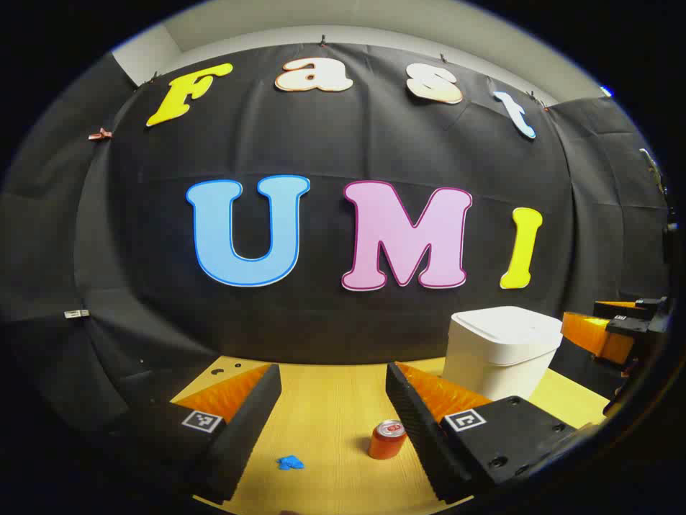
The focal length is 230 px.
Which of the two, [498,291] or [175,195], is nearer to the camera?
[175,195]

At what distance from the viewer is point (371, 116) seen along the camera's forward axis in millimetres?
550

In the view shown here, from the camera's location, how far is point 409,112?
1.822ft

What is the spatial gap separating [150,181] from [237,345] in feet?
2.12

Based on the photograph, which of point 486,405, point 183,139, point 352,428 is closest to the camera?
point 486,405

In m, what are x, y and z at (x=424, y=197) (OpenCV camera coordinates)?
(0.220, -0.183, 0.575)

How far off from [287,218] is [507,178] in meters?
0.72

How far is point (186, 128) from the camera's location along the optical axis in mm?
488

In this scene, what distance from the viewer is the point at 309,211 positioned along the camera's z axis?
1.834 ft

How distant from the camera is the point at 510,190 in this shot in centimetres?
58.8

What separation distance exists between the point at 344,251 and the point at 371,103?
0.52 m

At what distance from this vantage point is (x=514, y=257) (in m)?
0.61

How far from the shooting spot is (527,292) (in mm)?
619

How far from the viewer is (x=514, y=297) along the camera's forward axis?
0.61 meters

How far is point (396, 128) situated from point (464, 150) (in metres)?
0.23

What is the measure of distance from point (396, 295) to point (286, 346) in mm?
360

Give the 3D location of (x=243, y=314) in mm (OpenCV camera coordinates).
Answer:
(-277, 180, 584)

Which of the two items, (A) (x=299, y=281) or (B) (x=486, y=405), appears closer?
(B) (x=486, y=405)

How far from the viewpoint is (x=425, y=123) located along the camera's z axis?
1.841ft

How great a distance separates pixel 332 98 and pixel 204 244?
606 millimetres

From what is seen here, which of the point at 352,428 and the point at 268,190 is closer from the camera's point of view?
the point at 352,428

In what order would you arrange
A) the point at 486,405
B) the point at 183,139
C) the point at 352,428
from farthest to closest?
the point at 183,139
the point at 352,428
the point at 486,405

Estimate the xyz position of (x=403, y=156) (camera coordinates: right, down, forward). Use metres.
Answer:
(0.169, -0.316, 0.565)
